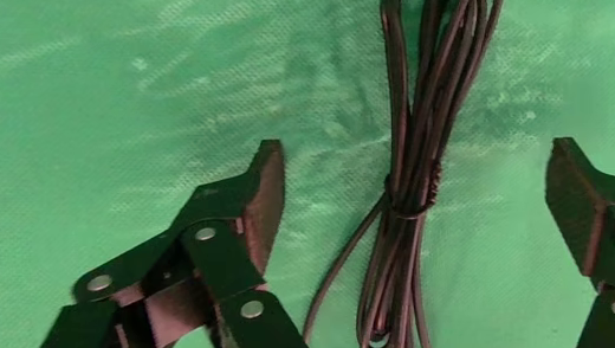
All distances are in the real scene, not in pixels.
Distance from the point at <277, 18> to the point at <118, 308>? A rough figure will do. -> I get 10 centimeters.
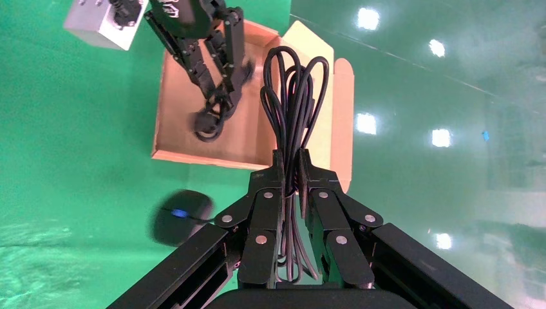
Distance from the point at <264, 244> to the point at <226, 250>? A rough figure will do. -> I get 2 centimeters.
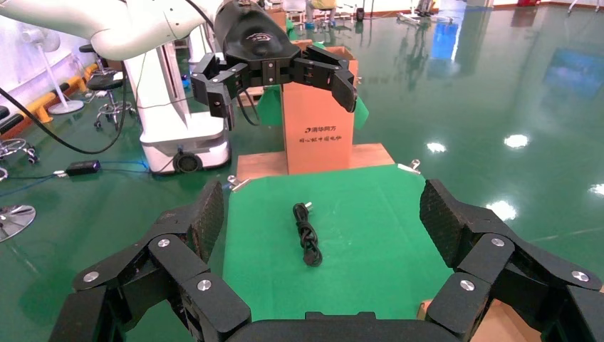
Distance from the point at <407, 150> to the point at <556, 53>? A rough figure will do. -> I get 322 centimeters.
